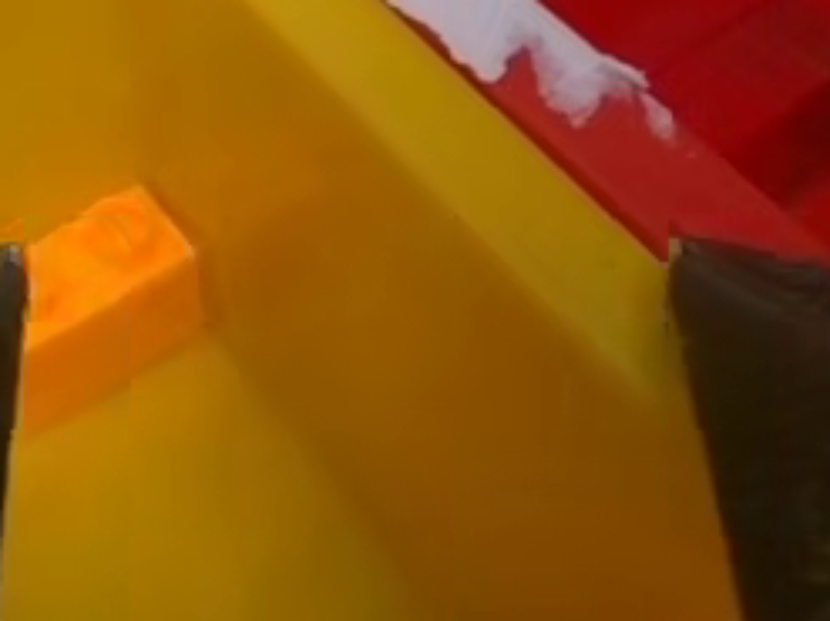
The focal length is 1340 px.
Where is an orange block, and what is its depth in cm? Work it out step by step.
Location: (109, 283)
Opposite edges: (41, 235), (135, 378)
Apparent span = √((135 - 41)² + (378 - 235)²) = 171 px
True span ≈ 2.4 cm
Depth = focal length × true span / apparent span = 1340 × 2.4 / 171 = 18.8 cm
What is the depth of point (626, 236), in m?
0.11
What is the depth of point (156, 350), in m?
0.18
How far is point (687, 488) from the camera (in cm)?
10.8
